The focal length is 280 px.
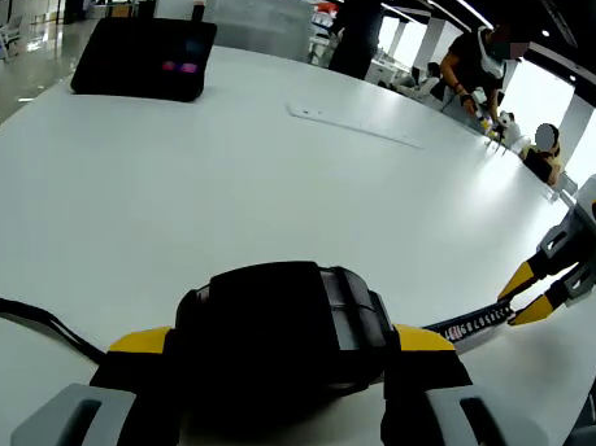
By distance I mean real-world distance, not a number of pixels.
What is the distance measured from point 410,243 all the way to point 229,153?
0.224m

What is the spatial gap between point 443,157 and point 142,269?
0.634 metres

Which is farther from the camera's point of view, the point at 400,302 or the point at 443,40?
the point at 443,40

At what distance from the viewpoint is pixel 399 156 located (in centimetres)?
45.9

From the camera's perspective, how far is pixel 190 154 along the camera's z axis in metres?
0.275

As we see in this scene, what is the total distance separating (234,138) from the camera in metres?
0.328

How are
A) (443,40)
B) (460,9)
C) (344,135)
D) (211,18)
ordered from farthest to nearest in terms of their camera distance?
(443,40) → (460,9) → (211,18) → (344,135)

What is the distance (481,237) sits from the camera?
339 mm

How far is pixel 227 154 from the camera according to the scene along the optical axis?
296 mm

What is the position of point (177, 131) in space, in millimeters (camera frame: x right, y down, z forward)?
(-149, -112, 303)

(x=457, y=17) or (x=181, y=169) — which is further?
(x=457, y=17)

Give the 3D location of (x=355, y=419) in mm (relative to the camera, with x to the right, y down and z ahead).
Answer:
(35, 119, 131)

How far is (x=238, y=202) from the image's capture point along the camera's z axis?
242mm

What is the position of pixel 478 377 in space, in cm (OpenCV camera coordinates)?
(15.1, 13.3, 16.6)

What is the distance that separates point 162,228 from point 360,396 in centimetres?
18.3

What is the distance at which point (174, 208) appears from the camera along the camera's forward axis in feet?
0.701

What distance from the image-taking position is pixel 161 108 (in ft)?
1.109

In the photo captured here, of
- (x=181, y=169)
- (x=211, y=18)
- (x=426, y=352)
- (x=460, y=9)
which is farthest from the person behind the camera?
(x=460, y=9)

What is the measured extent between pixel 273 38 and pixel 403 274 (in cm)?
111.9

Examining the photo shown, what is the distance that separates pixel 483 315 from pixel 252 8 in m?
1.229

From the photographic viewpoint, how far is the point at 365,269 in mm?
228

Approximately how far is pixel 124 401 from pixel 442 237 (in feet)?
1.106
